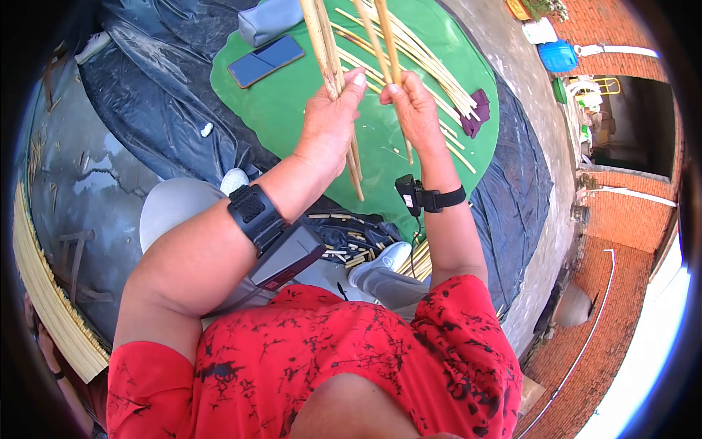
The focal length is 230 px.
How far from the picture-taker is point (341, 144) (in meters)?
0.204

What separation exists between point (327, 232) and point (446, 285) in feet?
1.544

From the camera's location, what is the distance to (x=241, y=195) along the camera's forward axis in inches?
6.98

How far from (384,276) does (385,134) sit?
1.347 feet

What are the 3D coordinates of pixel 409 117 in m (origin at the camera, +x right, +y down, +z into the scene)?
(0.074, -0.129, 0.265)

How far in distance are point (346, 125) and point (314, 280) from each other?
64.5cm

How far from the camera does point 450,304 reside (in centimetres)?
25.4

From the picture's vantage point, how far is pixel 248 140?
559 mm

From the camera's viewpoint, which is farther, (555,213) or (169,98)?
(555,213)

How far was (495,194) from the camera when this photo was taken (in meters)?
1.102

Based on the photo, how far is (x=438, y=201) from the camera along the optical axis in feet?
1.023

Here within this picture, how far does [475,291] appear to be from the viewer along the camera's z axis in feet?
0.865

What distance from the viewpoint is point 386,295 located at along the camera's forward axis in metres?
0.625

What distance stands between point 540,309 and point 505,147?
3059 mm

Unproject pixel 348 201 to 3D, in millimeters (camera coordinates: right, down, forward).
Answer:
(-9, -35, 520)

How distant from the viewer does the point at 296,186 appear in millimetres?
190

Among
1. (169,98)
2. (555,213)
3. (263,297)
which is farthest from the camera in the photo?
(555,213)

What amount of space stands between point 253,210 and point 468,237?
29.3cm

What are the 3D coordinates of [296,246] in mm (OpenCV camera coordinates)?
(-46, 23, 177)

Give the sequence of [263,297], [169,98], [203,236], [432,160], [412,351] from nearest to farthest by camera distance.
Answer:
[203,236]
[412,351]
[432,160]
[263,297]
[169,98]

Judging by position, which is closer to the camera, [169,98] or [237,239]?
[237,239]

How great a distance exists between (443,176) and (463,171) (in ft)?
1.383

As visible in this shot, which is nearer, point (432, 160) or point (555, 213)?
point (432, 160)
